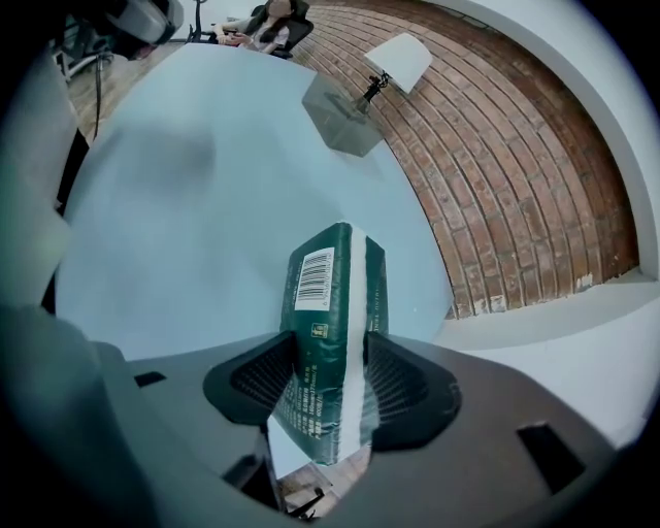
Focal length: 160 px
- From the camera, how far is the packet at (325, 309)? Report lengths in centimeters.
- 9.3 cm
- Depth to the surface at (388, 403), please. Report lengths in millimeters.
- 65 mm
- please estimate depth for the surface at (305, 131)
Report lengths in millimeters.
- 269 mm
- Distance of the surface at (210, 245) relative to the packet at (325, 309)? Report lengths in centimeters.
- 13.2 cm
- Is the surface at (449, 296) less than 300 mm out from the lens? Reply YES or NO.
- NO
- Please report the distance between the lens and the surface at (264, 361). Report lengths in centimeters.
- 6.3 cm
